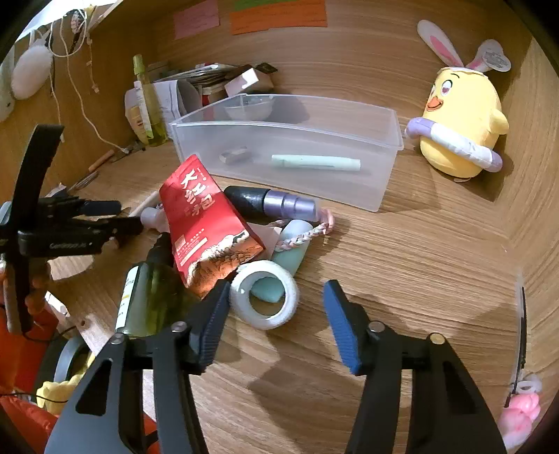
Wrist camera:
Operator: I need to know which is nearer the camera, the red foil pouch at <204, 227> or the small beige block at <234, 153>.
[1] the red foil pouch
[2] the small beige block
Robot: [1] the red foil pouch
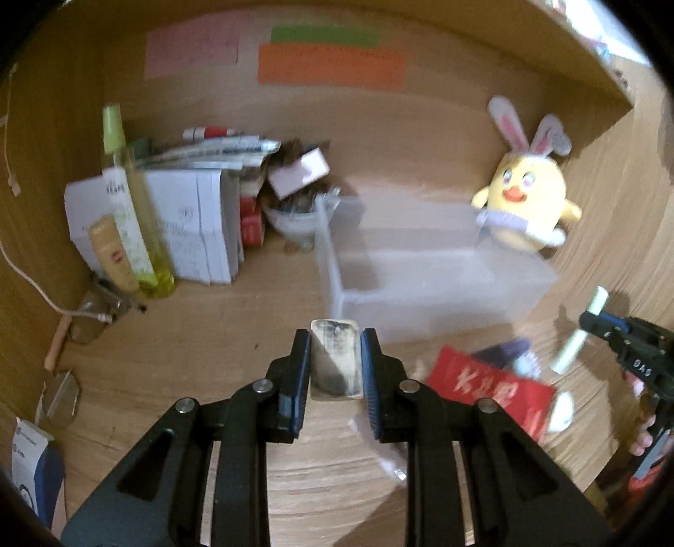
Operator: I need to know which is nearer the camera, the spot at pixel <285, 436> or the spot at pixel <356, 179>.
[1] the spot at pixel <285, 436>
[2] the spot at pixel <356, 179>
Robot: [1] the spot at pixel <285, 436>
